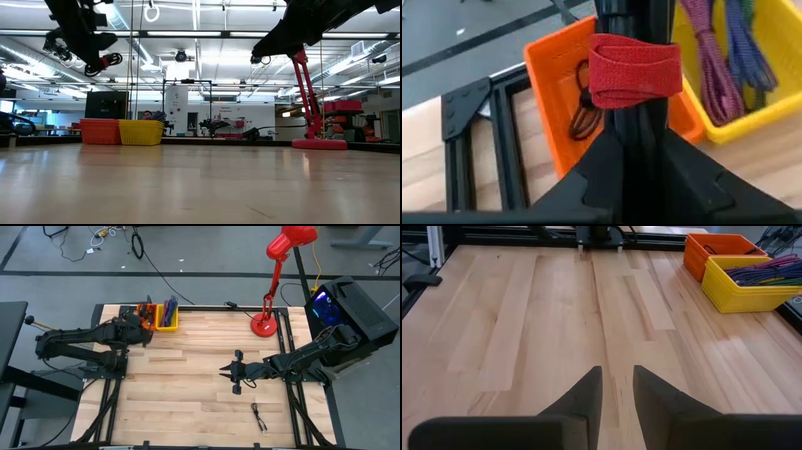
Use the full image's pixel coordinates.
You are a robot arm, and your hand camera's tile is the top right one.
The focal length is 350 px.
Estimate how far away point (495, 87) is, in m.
0.392
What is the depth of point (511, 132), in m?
0.358
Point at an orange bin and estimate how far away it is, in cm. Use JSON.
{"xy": [556, 97], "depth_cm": 34.5}
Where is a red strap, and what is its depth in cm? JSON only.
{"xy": [633, 71], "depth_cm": 8.5}
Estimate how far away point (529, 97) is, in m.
0.394
